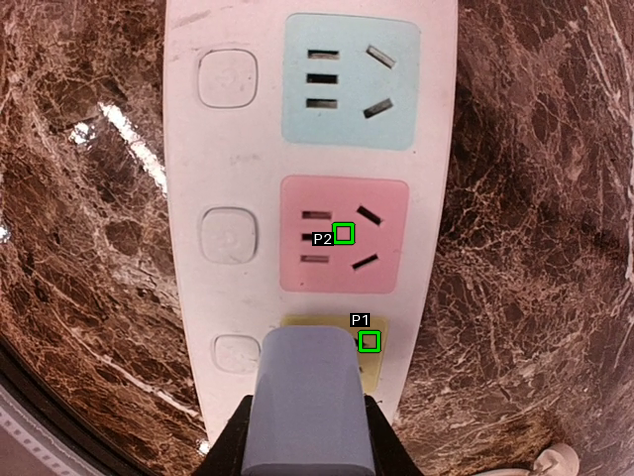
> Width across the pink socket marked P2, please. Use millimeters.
Approximately 33 millimeters.
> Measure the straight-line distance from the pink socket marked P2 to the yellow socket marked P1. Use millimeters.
roughly 38 millimeters
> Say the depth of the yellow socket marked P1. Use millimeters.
103 millimeters, roughly.
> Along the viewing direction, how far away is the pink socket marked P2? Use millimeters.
The pink socket marked P2 sits about 89 millimeters away.
